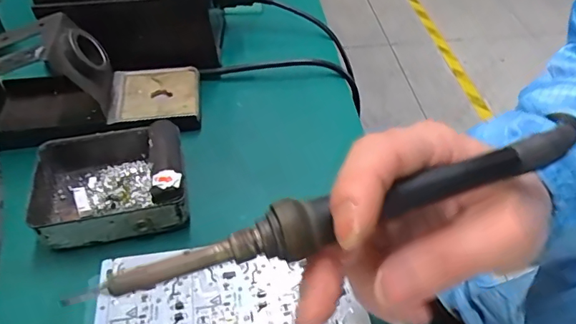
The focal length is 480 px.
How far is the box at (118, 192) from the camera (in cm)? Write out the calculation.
Endpoints: (28, 203), (185, 173)
Physical size ≈ 10.7 cm
Size in the image = √((185 - 28)² + (203 - 173)²) = 160 px
Depth = focal length × physical size / size in the image = 480 × 10.7 / 160 = 32.1 cm
